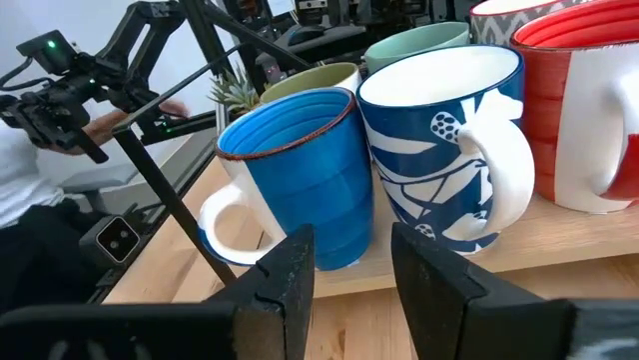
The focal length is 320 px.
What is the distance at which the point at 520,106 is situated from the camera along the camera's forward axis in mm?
151

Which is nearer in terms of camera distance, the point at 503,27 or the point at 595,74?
the point at 595,74

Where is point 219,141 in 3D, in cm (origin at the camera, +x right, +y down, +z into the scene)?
(-6.2, -2.3, 19.1)

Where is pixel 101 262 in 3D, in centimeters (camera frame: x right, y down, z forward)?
(-25.3, 9.1, 36.3)

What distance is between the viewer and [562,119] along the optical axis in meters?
0.163

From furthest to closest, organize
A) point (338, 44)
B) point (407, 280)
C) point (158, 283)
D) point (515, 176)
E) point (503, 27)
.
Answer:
1. point (338, 44)
2. point (158, 283)
3. point (503, 27)
4. point (515, 176)
5. point (407, 280)

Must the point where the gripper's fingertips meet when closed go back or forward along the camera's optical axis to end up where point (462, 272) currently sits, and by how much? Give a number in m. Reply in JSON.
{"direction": "back", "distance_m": 0.038}

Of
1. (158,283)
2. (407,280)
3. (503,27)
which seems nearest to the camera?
(407,280)

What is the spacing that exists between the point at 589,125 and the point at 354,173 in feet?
0.381

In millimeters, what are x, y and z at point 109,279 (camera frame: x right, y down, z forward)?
(-244, 111, 364)

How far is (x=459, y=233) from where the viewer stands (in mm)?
181

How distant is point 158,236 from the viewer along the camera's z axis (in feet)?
1.380

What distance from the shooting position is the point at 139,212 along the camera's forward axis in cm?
42.7

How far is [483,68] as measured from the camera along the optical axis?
0.173m

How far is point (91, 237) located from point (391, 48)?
374 mm

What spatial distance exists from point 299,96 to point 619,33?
192 millimetres

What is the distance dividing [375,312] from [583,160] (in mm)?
160

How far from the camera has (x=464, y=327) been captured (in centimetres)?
6.3

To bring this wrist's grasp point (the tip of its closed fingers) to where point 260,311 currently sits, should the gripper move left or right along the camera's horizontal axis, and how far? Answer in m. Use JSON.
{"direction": "left", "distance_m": 0.019}

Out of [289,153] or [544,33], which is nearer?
[289,153]

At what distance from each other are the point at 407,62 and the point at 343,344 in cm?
19.0

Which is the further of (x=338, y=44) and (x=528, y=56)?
(x=338, y=44)

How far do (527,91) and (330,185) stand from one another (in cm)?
11.6

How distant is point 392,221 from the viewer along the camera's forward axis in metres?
0.245

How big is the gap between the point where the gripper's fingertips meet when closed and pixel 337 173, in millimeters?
65

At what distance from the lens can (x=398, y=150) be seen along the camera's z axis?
0.159 m

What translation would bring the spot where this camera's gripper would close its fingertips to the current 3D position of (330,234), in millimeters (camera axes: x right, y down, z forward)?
(-7, 13, 82)
